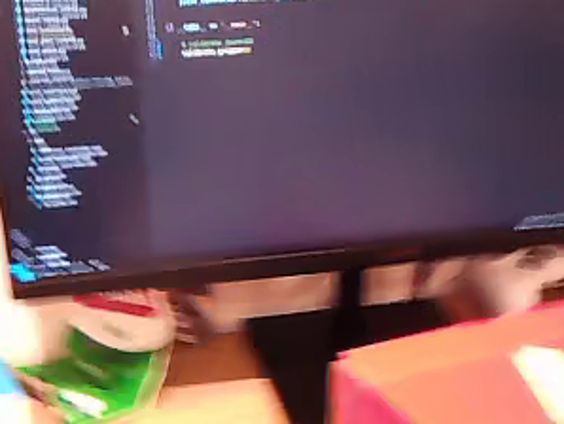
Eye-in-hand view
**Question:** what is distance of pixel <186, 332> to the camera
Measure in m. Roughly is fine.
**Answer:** 0.74 meters or so.

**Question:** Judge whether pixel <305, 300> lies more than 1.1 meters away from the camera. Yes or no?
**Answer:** no

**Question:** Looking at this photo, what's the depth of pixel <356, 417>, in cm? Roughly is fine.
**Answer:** It's roughly 46 centimeters from the lens.

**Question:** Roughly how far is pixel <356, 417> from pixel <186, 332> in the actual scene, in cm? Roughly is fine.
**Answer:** Estimated: 31 centimeters.

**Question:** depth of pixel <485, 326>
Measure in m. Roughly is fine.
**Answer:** Depth: 0.52 meters.

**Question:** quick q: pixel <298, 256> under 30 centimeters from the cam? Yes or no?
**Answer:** no

